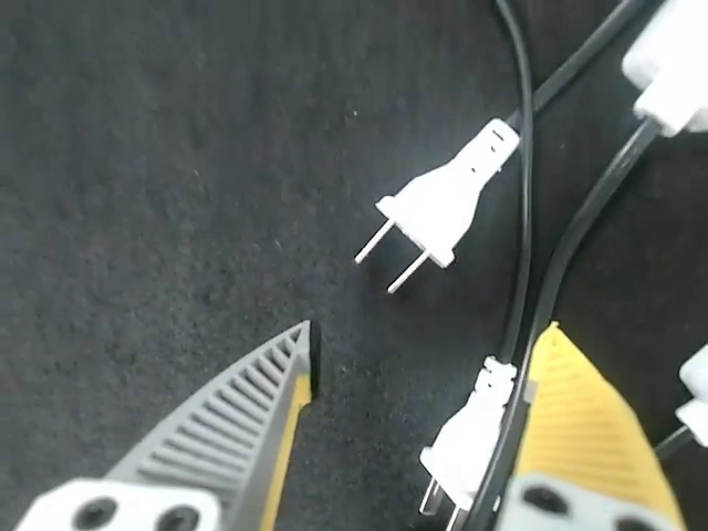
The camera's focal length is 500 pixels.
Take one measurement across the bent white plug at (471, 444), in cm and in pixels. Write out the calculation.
True size ≈ 1.7 cm
Endpoints: (439, 431), (491, 452)
Apparent size = √((491 - 439)² + (452 - 431)²) = 56 px
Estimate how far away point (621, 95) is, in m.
0.130
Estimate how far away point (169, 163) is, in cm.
14.0
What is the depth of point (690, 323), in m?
0.140
